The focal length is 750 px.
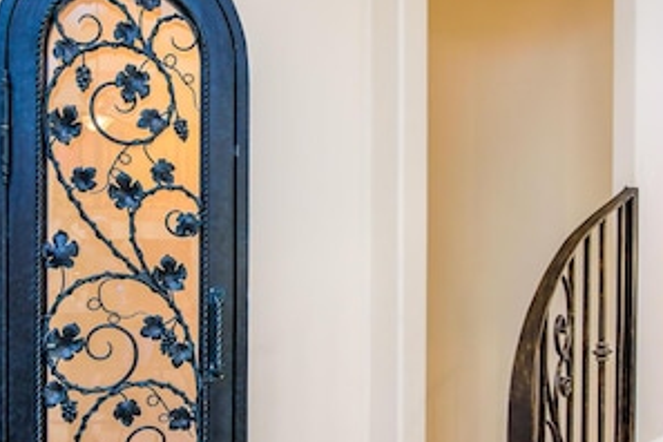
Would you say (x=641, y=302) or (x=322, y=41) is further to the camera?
(x=322, y=41)

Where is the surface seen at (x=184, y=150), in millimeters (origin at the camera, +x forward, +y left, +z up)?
(2558, 495, 228)

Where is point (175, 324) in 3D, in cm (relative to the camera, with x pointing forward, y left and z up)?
(250, 53, -35)

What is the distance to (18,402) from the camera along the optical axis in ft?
7.63

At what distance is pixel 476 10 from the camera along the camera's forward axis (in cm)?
360

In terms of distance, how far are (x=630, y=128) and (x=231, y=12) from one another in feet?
4.39

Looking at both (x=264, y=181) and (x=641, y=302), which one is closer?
(x=641, y=302)

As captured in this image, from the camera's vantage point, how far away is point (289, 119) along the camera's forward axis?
8.90 ft

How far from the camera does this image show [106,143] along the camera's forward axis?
248 centimetres

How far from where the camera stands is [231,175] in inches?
102

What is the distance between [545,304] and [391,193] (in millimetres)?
1045

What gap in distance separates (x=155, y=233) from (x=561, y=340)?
1346 mm

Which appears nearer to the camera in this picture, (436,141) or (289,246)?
(289,246)

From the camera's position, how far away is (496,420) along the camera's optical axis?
3.51 metres

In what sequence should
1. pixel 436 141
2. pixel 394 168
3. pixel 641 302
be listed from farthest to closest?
pixel 436 141 > pixel 394 168 > pixel 641 302

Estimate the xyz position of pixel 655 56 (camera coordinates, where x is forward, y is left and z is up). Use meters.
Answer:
(2.29, -0.94, 0.47)

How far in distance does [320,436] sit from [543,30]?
2213 millimetres

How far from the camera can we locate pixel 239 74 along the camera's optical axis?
8.58 ft

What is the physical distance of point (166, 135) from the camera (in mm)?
2542

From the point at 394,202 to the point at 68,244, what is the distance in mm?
1093

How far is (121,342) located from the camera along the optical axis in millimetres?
2456

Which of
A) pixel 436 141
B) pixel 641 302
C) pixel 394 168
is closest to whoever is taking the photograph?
pixel 641 302

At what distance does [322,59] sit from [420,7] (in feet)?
1.25
